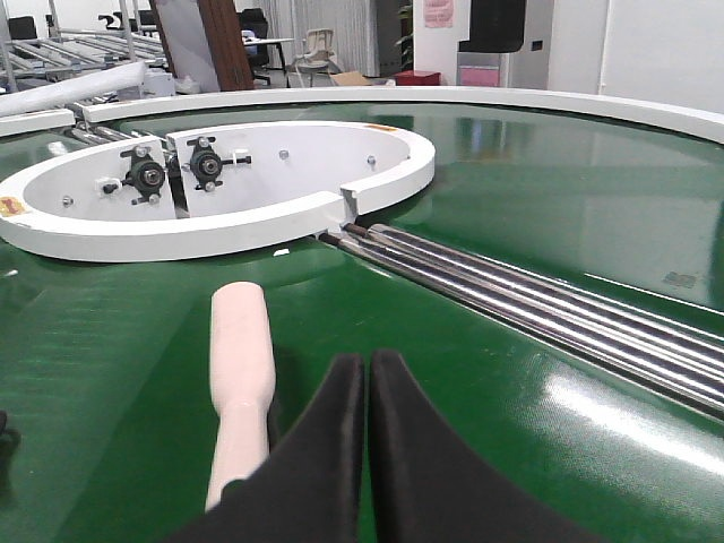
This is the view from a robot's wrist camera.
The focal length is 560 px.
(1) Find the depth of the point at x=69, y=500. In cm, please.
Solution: 31.7 cm.
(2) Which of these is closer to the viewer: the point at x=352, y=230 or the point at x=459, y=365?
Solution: The point at x=459, y=365.
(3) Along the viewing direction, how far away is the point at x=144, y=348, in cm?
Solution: 45.6 cm.
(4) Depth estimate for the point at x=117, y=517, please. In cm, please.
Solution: 30.4 cm.
